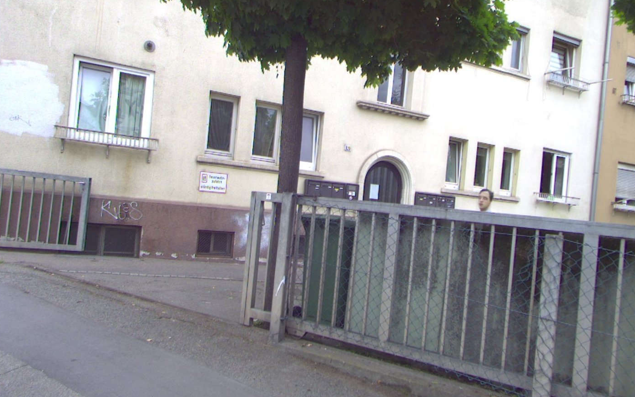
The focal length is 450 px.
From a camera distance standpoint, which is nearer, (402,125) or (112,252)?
(112,252)

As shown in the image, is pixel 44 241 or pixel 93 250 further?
pixel 93 250

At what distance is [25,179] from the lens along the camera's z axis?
674 centimetres

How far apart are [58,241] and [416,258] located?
19.1ft

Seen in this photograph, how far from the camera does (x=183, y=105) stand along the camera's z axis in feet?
25.4

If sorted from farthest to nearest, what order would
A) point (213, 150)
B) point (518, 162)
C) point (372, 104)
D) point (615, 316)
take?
point (518, 162) → point (372, 104) → point (213, 150) → point (615, 316)

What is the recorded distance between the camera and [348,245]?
370cm

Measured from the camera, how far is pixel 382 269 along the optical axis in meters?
3.59

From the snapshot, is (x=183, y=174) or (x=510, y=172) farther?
(x=510, y=172)

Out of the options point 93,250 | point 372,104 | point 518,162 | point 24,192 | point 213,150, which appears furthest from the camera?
point 518,162

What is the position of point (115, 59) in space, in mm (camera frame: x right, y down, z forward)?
(-3268, -2166, 7260)

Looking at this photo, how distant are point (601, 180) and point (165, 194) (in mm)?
11607

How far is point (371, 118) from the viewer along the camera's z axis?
30.5ft

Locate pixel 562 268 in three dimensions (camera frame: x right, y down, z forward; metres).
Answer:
(1.51, 0.41, 2.77)

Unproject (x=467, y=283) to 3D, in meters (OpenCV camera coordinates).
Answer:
(1.09, 0.60, 3.28)

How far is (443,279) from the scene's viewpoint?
3398 mm

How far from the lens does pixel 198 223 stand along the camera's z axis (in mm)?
7814

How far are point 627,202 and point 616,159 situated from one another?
1.34 m

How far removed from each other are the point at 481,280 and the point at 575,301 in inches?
23.5

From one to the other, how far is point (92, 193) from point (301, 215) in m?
4.81

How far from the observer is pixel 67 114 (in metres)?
7.00

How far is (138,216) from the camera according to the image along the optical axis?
24.2 ft

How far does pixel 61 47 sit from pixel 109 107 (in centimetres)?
106
